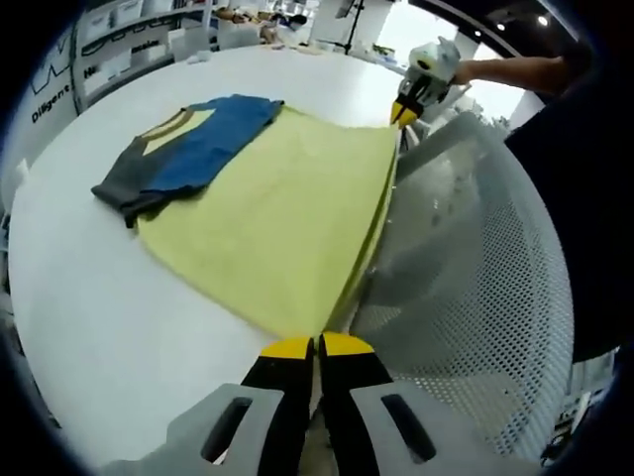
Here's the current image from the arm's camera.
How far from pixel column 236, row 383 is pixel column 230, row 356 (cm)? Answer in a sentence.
distance from pixel column 230, row 356 to pixel column 236, row 383 is roughly 2.3 cm
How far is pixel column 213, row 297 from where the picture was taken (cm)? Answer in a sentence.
In camera coordinates, pixel column 213, row 297 has a depth of 15.6 cm.
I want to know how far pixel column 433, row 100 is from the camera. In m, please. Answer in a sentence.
Relative to the camera, pixel column 433, row 100 sits at a depth of 0.265 m.
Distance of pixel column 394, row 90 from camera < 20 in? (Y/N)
N
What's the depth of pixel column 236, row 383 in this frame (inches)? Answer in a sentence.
Pixel column 236, row 383 sits 4.9 in from the camera.
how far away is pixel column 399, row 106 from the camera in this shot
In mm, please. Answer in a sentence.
From the lens, pixel column 399, row 106 is about 299 mm away.
